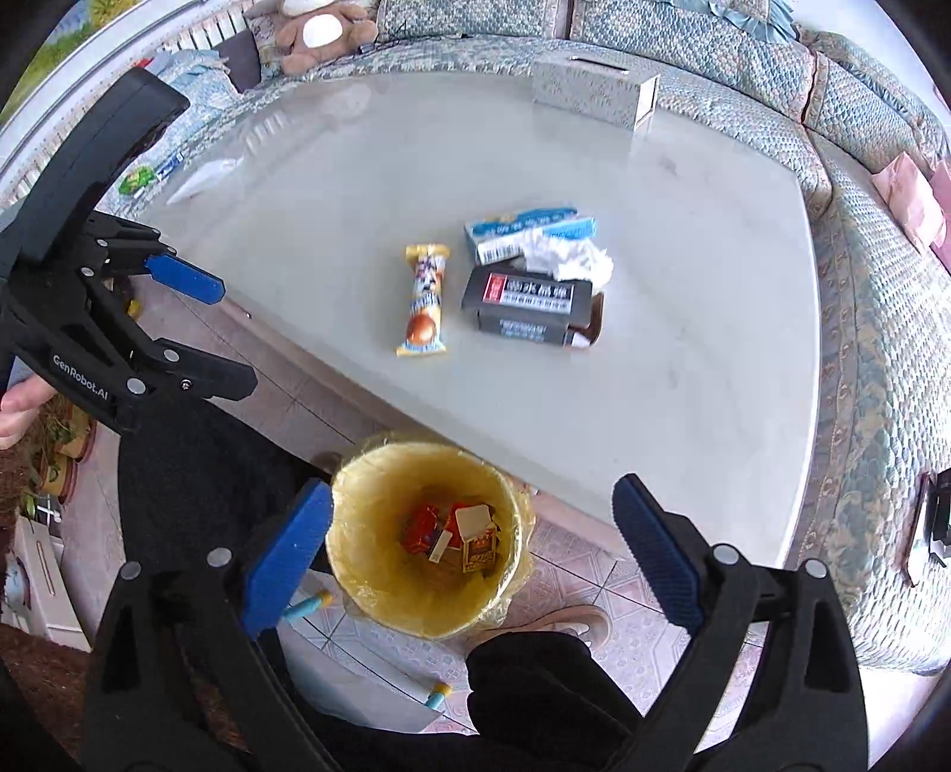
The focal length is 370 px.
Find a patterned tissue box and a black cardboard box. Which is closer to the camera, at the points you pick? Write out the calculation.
Patterned tissue box: pixel (589, 84), depth: about 40.2 cm
Black cardboard box: pixel (510, 301), depth: about 27.5 cm
Compare the depths: 27.5 < 40.2
Closer: black cardboard box
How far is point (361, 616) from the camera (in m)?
0.36
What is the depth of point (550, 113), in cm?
46.4
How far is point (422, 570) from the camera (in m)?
0.57
